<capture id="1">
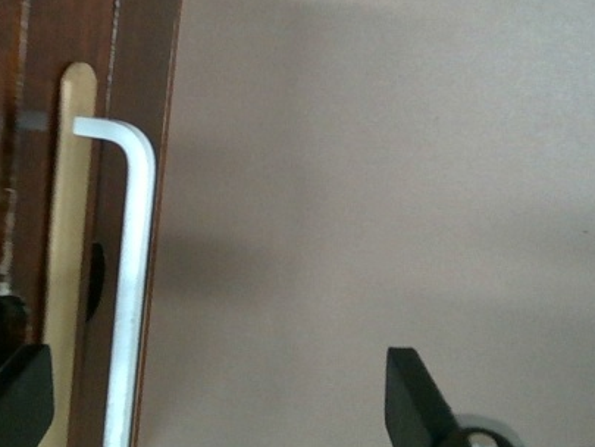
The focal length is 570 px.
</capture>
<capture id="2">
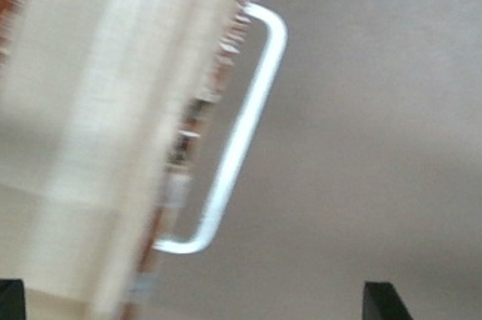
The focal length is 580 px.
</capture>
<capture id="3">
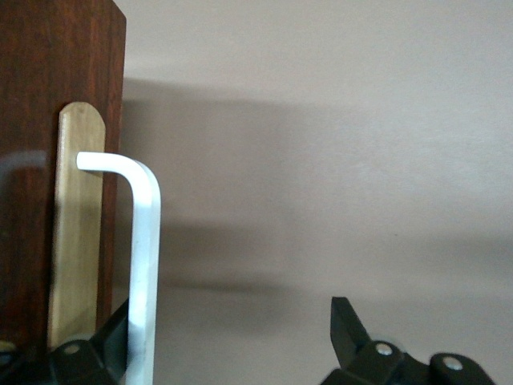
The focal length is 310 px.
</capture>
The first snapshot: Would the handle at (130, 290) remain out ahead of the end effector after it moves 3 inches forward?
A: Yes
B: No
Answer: B: No
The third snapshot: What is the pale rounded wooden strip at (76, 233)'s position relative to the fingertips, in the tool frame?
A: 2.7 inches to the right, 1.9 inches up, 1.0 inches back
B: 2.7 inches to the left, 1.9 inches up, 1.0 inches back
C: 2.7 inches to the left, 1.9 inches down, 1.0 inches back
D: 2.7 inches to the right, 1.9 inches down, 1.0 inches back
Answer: B: 2.7 inches to the left, 1.9 inches up, 1.0 inches back
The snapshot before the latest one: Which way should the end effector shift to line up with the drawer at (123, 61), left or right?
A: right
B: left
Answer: B: left
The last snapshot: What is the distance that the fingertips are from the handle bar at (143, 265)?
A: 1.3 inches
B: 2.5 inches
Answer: B: 2.5 inches
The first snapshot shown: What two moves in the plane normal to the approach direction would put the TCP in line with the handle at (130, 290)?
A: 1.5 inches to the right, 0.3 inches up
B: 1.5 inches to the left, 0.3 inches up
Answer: B: 1.5 inches to the left, 0.3 inches up
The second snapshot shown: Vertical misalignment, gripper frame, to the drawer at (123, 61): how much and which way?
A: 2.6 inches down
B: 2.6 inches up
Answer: B: 2.6 inches up
